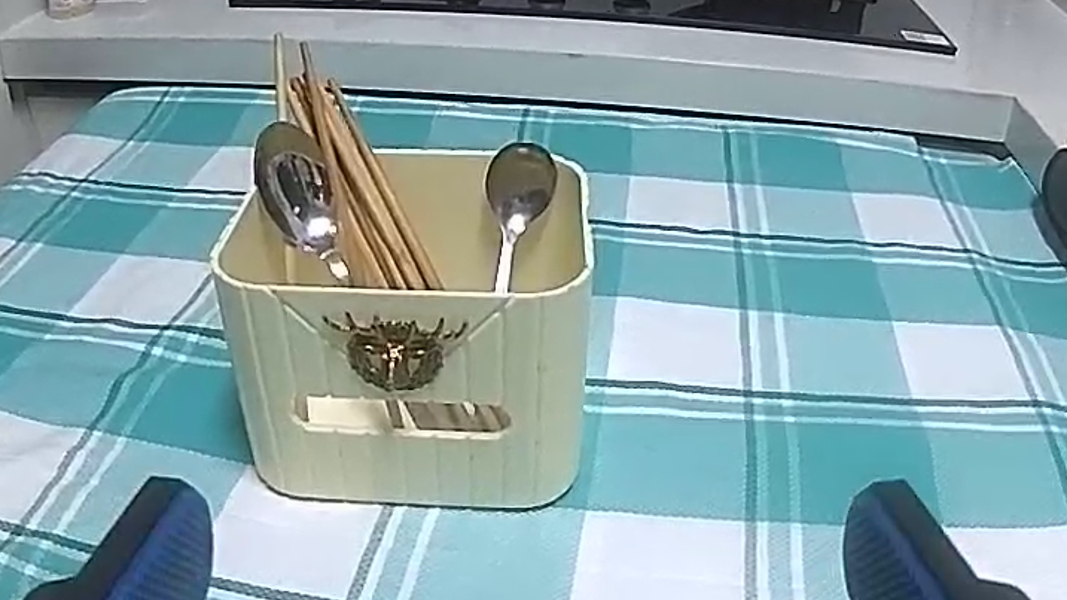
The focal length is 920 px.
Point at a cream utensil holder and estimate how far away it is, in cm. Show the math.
Position in the image: (328, 366)
Edge pixels: (222, 317), (586, 335)
Size in pixels = √((586 - 222)² + (335 - 317)²) = 364 px
Actual size ≈ 15.2 cm
Distance from the camera = focal length × actual size / size in pixels = 920 × 15.2 / 364 = 38.4 cm
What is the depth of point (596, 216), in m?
0.65
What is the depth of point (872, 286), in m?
0.58
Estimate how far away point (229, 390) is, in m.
0.48
